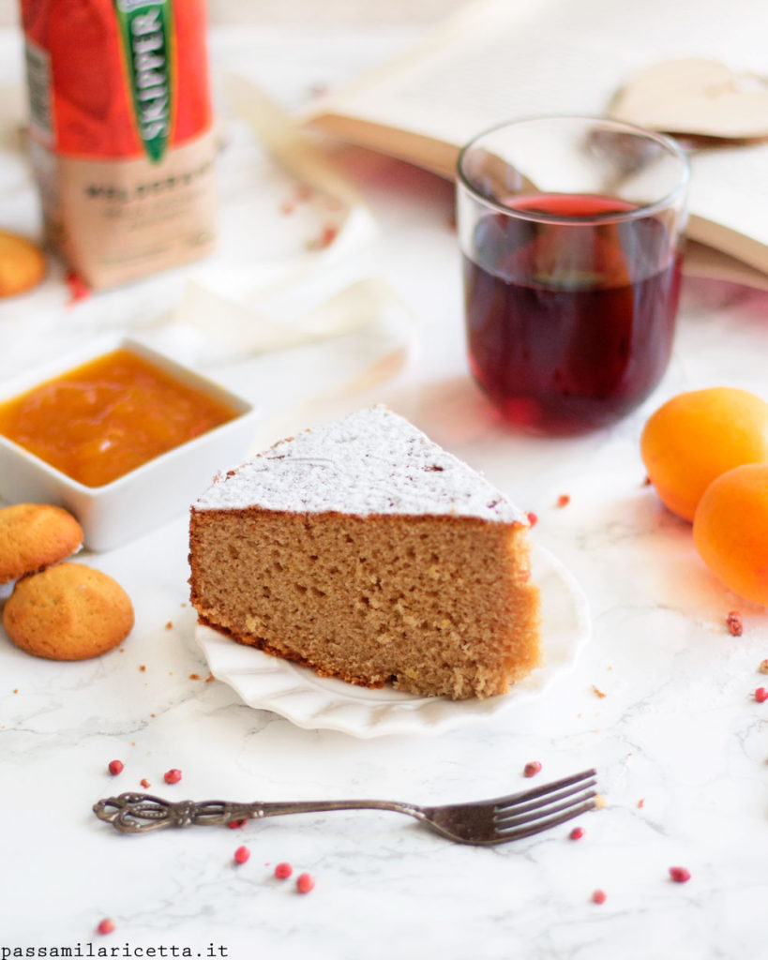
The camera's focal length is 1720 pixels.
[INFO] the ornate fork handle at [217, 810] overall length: 9.2 cm
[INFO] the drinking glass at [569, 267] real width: 7.7 cm
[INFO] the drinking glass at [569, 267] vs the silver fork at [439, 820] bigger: The silver fork
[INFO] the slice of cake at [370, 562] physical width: 8.0 cm
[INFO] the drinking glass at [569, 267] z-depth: 59.0 cm
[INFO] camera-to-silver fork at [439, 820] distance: 48.6 cm
